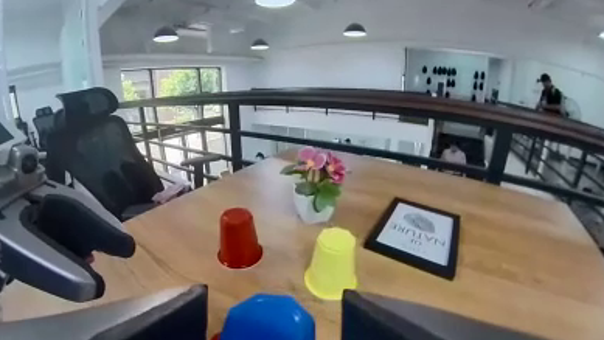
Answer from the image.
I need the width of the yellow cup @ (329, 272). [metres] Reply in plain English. That'd be about 0.056 m.
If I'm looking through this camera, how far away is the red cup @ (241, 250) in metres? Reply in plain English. Maybe 0.337 m.
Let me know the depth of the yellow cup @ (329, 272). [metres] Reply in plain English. It's about 0.281 m away.
